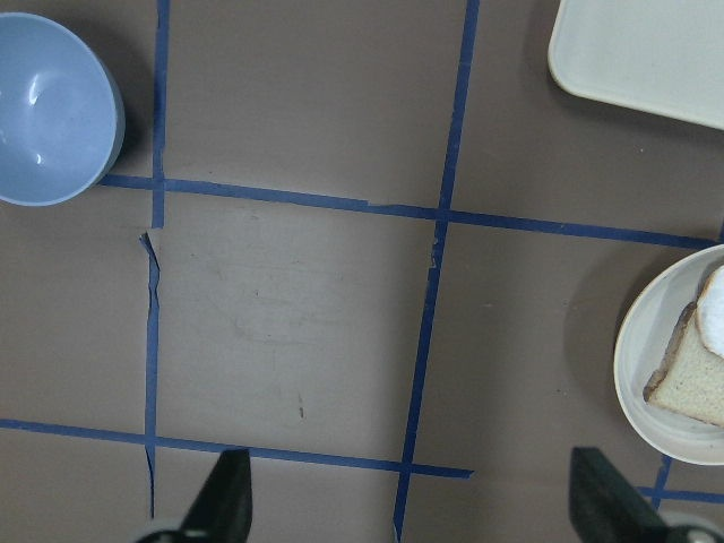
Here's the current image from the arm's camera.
Question: Gripper needs to line up with the bread at (687,385). Right or left?
Answer: right

Question: Relative to the bread at (687,385), where is the plate at (695,441) along the camera's left/right, up/down and forward/back axes? Measure in millimetres.
Answer: 19 mm right, 55 mm down, 19 mm forward

